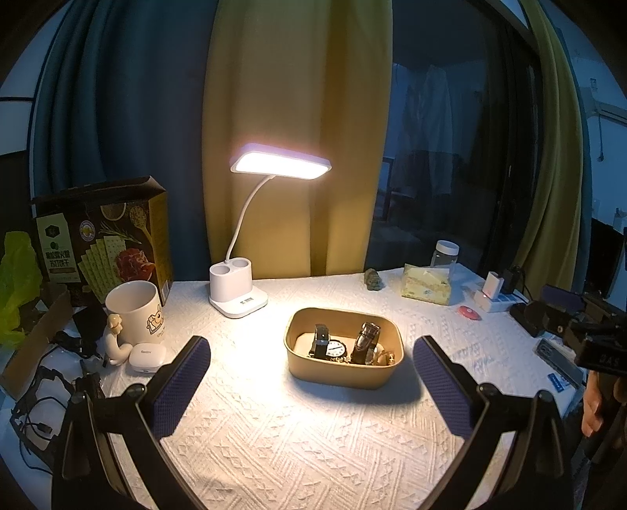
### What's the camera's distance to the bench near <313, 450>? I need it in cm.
21.5 centimetres

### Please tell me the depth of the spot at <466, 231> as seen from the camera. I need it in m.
1.153 metres

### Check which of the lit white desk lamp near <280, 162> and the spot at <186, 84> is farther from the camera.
the spot at <186, 84>

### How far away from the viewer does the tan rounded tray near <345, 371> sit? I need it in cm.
28.4 centimetres

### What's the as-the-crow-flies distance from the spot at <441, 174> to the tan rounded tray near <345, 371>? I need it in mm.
1366 millimetres

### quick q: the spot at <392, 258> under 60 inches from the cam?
yes

